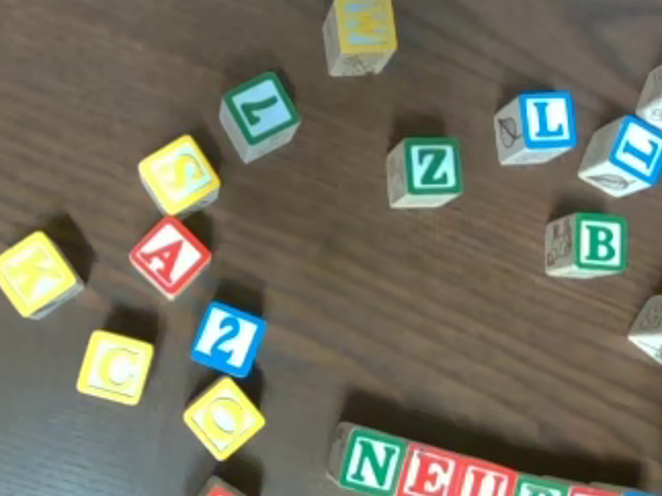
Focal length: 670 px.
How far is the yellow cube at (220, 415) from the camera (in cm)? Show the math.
Physical size ≈ 3.1 cm
Edge pixels: (202, 393), (243, 442)
Size in pixels = sqrt((243 - 202)^2 + (442 - 393)^2) = 64 px
Distance = focal length * physical size / size in pixels = 670 * 3.1 / 64 = 32.5 cm
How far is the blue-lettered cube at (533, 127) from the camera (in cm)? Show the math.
Physical size ≈ 3.9 cm
Edge pixels: (497, 132), (574, 123)
Size in pixels = sqrt((574 - 497)^2 + (132 - 123)^2) = 78 px
Distance = focal length * physical size / size in pixels = 670 * 3.9 / 78 = 33.5 cm
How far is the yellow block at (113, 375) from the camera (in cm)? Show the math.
Physical size ≈ 3.0 cm
Edge pixels: (107, 398), (124, 336)
Size in pixels = sqrt((124 - 107)^2 + (398 - 336)^2) = 64 px
Distance = focal length * physical size / size in pixels = 670 * 3.0 / 64 = 31.4 cm
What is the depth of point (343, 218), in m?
0.364
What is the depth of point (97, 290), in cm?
34.3
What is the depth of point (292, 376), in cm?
35.5
